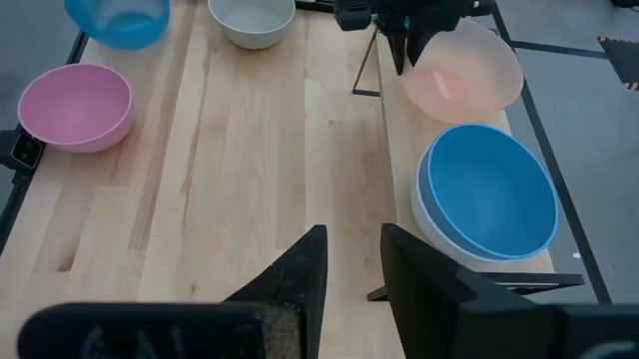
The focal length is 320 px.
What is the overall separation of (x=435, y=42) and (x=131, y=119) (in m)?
0.504

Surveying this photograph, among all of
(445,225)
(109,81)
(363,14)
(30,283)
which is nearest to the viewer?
(445,225)

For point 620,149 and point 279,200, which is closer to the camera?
point 279,200

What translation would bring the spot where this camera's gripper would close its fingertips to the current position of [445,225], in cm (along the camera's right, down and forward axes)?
(10.7, 2.3, 19.3)

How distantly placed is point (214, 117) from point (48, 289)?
13.79 inches

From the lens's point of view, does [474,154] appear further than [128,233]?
No

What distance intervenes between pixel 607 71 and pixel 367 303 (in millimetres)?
2738

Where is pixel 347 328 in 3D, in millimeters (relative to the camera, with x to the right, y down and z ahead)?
(40, 212, 465)

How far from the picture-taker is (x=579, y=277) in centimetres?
36.2

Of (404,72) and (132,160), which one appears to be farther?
(132,160)

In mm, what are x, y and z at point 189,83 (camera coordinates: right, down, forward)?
(-249, -187, 609)

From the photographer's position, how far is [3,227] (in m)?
0.450

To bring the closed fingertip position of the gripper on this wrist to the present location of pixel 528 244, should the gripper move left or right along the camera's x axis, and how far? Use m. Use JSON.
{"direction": "right", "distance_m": 0.196}

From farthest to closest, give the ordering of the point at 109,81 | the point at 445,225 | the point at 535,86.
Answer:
the point at 535,86 → the point at 109,81 → the point at 445,225

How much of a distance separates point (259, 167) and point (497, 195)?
0.363 m

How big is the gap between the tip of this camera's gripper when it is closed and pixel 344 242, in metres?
0.421

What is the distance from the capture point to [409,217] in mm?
392

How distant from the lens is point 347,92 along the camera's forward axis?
661mm

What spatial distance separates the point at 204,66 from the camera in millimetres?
632

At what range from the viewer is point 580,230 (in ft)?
5.274

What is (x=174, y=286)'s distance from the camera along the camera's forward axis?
0.454 m

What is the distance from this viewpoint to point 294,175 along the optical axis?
1.837 ft

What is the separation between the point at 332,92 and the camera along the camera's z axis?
0.655 metres

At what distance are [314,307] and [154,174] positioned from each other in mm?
523

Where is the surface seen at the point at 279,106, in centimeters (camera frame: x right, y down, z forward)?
(-7.9, -14.5, 61.7)

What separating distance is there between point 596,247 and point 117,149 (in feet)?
6.659

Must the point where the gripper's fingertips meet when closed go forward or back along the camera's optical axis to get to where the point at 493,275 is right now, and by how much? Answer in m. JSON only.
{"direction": "forward", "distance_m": 0.246}
